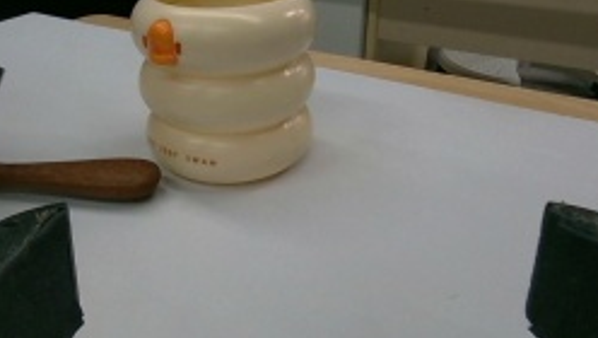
Q1. Going by depth from the camera, is point (341, 51) the nearer one relative to point (548, 232)? Return a boolean.
A1. false

Q2. Going by depth from the camera, is point (449, 136) the nearer one relative to point (488, 184)? Return a boolean.
A2. false

Q3. Going by depth from the camera, is point (367, 15) the nearer one relative to point (507, 112)? Return a boolean.
A3. false

Q4. What's the camera's distance to point (348, 213)?
A4. I'd say 28.2 cm.

